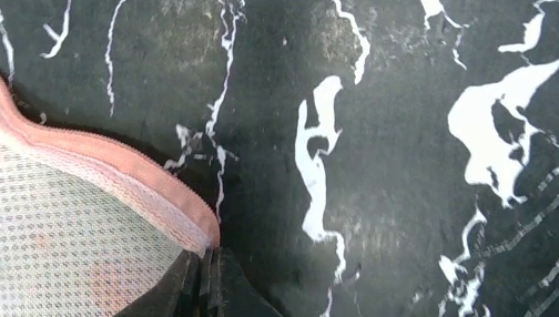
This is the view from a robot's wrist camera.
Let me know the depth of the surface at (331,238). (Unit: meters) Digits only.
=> 0.159
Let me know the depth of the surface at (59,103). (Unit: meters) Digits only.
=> 0.146
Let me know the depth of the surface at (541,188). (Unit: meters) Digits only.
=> 0.157
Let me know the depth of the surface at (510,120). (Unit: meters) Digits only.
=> 0.152
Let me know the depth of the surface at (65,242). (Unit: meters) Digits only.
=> 0.153
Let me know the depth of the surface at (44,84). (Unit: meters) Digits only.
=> 0.145
